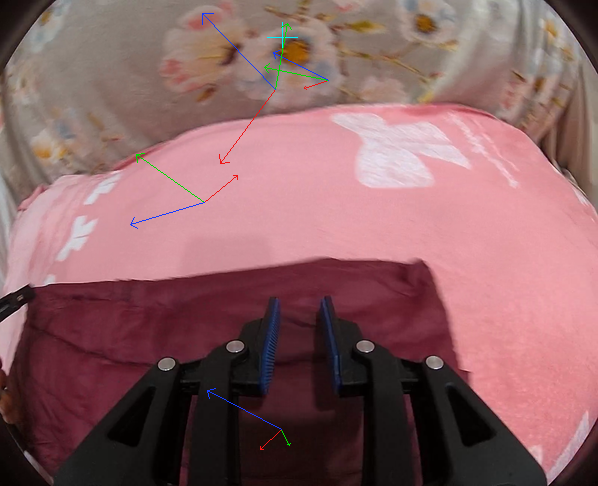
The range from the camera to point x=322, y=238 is 8.8 inches.
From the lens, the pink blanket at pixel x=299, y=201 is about 10.3 inches away.
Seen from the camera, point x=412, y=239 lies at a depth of 8.2 inches.
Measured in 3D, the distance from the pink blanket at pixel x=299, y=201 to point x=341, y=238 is 2.9 inches.
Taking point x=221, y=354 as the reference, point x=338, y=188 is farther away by 7.8 inches.
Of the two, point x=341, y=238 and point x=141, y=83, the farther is point x=141, y=83.
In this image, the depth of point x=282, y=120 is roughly 16.5 inches.
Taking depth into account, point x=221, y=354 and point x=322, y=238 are 6.5 inches apart.
